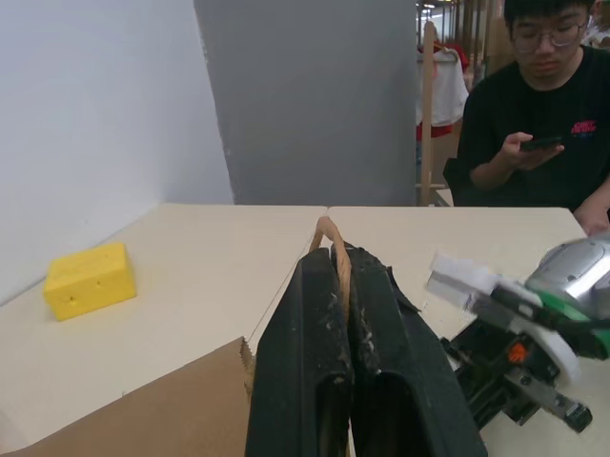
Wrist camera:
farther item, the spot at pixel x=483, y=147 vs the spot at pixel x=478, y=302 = spot at pixel x=483, y=147
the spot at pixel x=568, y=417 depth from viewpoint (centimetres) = 19.1
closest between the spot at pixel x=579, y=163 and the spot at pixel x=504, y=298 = spot at pixel x=504, y=298
